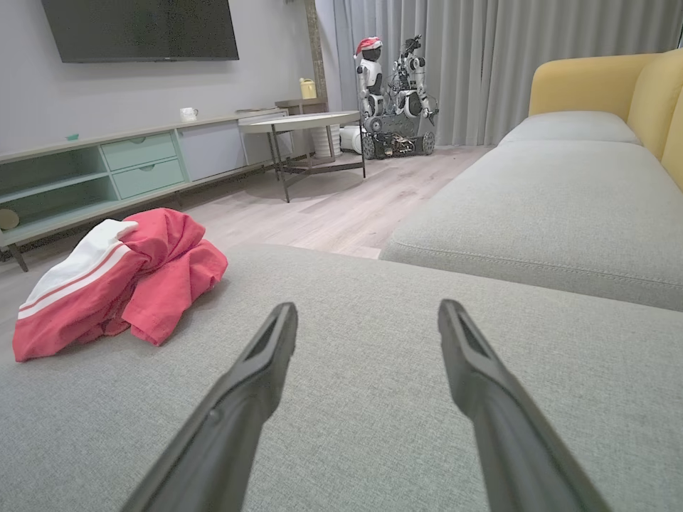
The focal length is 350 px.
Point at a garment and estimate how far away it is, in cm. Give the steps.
Pixel: (142, 265)
Endpoints: (56, 353), (196, 222)
Size in pixels = √((196 - 56)² + (353 - 222)²) = 192 px
Real size ≈ 20.9 cm
Depth = focal length · real size / size in pixels = 350 · 20.9 / 192 = 38.1 cm
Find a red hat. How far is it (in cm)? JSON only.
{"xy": [370, 43], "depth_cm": 331.2}
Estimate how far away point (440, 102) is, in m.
3.506
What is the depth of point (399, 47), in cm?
346.9
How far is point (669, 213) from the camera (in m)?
0.615
